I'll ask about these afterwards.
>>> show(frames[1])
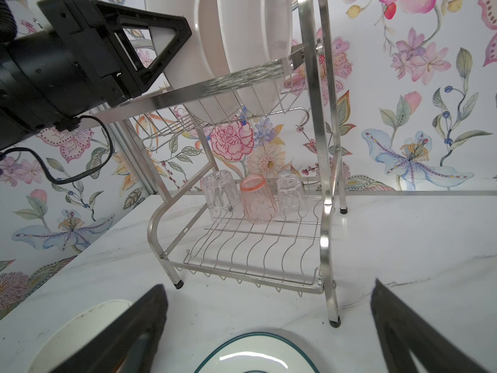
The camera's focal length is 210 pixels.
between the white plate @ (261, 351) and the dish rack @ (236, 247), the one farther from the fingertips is the dish rack.
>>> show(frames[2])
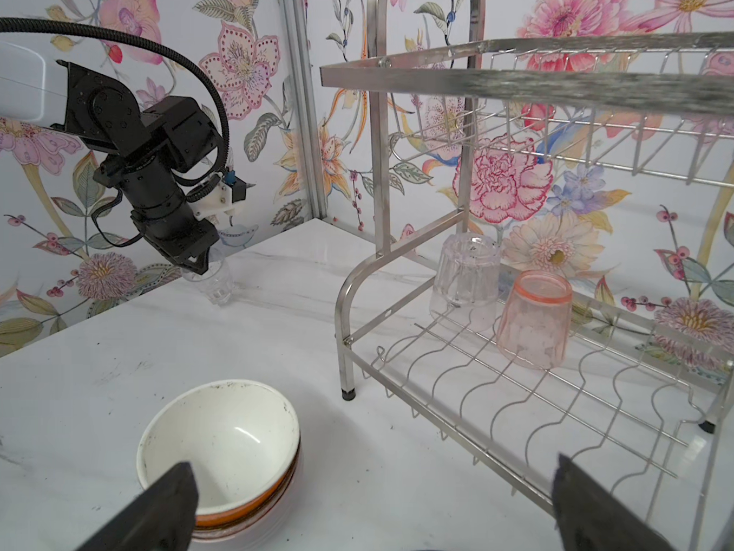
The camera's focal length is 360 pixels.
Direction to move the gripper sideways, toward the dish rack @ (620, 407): right.
